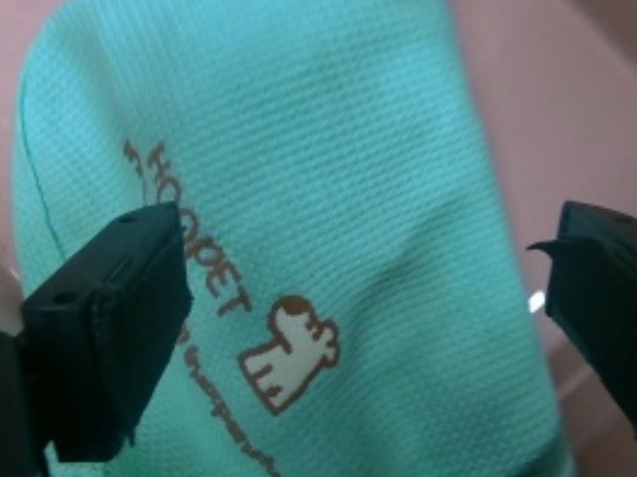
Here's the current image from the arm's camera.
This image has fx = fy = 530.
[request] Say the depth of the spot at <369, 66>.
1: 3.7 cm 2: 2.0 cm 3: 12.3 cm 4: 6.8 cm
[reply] 3
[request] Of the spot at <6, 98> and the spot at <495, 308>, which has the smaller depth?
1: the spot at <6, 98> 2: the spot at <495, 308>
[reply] 2
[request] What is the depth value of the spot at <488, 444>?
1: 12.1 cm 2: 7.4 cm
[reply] 1
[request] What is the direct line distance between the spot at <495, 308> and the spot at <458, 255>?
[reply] 1.6 cm
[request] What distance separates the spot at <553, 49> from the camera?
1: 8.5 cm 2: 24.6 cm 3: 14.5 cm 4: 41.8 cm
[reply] 3
